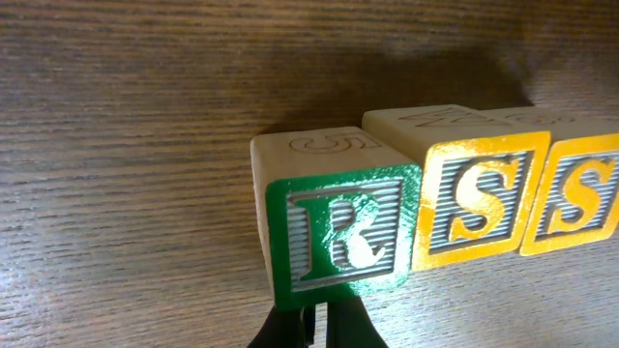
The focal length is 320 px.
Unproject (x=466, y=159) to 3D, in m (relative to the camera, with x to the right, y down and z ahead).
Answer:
(0.031, -0.003, 0.062)

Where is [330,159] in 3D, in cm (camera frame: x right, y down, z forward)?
(0.4, -0.3, 6.2)

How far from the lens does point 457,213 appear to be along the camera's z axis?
0.220 feet

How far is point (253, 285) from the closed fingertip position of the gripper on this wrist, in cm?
1.7

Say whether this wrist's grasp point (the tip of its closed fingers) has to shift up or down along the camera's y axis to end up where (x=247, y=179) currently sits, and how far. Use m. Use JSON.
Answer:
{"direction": "up", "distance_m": 0.032}

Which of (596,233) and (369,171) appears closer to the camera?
(369,171)

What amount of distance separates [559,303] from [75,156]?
0.197 meters

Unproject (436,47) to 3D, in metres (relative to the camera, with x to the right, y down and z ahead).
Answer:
(0.034, -0.034, 0.085)

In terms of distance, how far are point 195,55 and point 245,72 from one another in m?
0.011

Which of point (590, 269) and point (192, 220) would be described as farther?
point (590, 269)

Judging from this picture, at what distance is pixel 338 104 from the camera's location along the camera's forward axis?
0.274ft

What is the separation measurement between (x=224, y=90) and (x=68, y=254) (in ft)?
0.193

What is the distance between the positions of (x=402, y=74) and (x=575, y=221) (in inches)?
2.25

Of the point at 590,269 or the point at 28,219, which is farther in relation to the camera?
the point at 590,269

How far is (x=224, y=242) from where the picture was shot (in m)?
0.090

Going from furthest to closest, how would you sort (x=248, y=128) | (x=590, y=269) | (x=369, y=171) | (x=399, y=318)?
(x=590, y=269) → (x=399, y=318) → (x=248, y=128) → (x=369, y=171)

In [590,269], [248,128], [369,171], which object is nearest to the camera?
[369,171]

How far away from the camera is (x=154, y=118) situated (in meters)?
0.074

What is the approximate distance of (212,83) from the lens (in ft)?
0.243

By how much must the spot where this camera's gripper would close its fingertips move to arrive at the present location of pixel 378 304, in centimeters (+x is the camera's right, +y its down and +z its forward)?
(2.6, 1.4, 2.0)

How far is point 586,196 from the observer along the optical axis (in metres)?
0.075

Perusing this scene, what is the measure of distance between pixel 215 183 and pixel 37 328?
64mm

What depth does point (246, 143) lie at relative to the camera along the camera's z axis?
8.1 cm

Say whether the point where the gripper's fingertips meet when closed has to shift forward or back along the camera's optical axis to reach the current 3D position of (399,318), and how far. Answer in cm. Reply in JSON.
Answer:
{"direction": "forward", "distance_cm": 2.6}

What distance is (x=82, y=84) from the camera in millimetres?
68

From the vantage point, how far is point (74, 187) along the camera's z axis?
0.245ft
